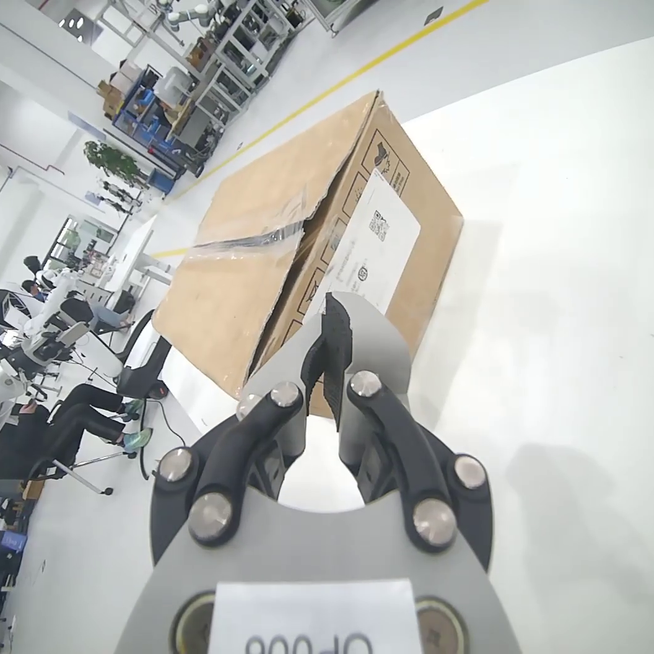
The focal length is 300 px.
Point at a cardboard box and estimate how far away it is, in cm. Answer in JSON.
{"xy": [275, 241], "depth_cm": 22.6}
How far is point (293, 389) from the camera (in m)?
0.09
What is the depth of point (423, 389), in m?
0.26
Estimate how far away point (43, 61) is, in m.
3.74
